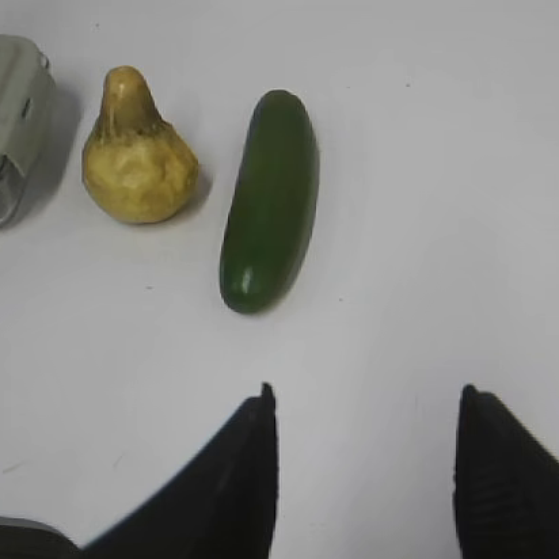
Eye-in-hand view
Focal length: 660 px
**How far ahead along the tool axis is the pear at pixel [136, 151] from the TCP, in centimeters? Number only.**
29.6

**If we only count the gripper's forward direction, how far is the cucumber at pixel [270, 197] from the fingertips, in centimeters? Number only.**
28.9

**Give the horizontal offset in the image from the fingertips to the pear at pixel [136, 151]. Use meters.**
left 0.130

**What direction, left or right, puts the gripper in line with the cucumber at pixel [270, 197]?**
left

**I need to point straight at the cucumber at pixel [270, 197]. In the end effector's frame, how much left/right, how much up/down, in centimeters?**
left 5.3, down 3.5

